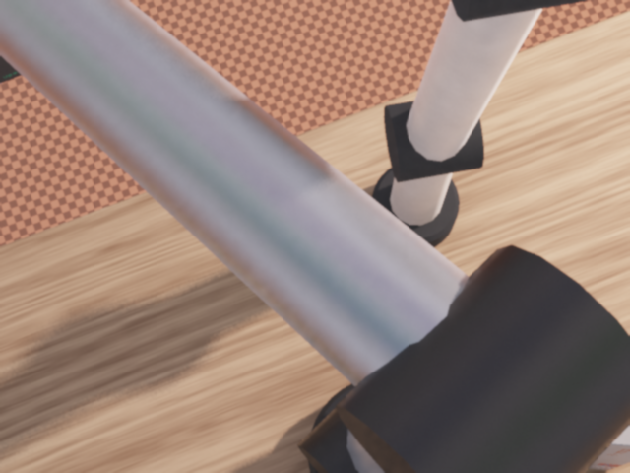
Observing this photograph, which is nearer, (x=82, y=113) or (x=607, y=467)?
(x=82, y=113)

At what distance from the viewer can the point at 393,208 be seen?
101.6 centimetres

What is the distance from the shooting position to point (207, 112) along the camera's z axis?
0.600 metres

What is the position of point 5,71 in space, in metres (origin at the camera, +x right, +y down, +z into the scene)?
(-0.266, -0.142, 1.037)

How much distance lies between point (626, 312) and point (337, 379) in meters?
0.255

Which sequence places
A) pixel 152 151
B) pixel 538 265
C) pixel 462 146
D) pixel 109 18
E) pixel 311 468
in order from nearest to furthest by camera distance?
pixel 538 265
pixel 152 151
pixel 109 18
pixel 462 146
pixel 311 468

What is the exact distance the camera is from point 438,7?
2153mm

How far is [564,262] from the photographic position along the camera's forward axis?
1.047 metres

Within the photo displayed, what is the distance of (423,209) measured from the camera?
97.7cm

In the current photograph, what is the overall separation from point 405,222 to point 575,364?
1.758ft

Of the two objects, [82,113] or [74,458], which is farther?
[74,458]

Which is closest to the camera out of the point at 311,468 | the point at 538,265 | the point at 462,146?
the point at 538,265

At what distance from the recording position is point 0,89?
83.06 inches

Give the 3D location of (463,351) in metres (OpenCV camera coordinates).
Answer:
(0.061, 0.047, 0.497)

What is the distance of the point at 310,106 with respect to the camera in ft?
6.893

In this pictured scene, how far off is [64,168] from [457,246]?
3.829 ft

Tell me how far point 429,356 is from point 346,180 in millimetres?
115

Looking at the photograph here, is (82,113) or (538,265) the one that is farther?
(82,113)

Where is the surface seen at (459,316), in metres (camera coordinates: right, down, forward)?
(0.061, 0.034, 0.511)

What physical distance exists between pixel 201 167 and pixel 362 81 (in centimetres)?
155.1

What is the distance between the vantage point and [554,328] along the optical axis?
1.616 ft

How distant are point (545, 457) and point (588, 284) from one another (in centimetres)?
57.4

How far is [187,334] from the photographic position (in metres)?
1.029
